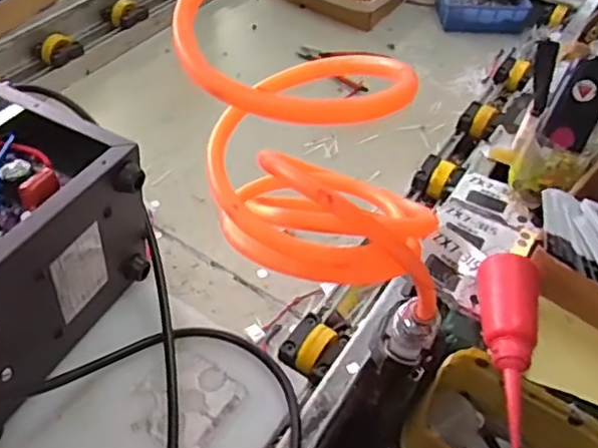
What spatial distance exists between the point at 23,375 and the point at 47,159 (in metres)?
0.168

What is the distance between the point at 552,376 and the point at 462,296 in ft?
0.321

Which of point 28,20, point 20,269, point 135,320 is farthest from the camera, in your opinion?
point 28,20

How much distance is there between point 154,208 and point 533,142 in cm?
42.0

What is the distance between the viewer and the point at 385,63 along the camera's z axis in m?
0.247

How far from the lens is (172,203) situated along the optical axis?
0.732m

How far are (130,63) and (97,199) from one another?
53.4cm

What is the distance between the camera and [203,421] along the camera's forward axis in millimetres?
483

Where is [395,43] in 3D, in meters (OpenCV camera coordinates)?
(0.162, -0.305, 1.043)

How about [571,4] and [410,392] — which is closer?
[410,392]

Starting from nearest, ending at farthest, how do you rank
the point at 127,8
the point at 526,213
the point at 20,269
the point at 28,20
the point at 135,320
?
1. the point at 20,269
2. the point at 135,320
3. the point at 526,213
4. the point at 28,20
5. the point at 127,8

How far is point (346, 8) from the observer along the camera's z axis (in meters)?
1.067

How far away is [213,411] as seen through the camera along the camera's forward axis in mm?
490

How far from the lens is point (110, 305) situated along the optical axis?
0.531 m

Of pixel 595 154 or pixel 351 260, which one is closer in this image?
pixel 351 260

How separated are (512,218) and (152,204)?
398 millimetres

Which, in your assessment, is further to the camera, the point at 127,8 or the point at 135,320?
the point at 127,8

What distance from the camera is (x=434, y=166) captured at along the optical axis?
740mm

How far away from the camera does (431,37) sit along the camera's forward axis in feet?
3.504

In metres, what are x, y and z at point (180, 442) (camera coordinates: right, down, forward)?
(-0.091, 0.165, 0.469)

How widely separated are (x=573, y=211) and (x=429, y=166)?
191mm

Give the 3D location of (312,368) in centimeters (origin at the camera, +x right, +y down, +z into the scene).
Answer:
(1.1, 12.6, 54.9)

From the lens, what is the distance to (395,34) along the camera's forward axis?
41.77 inches
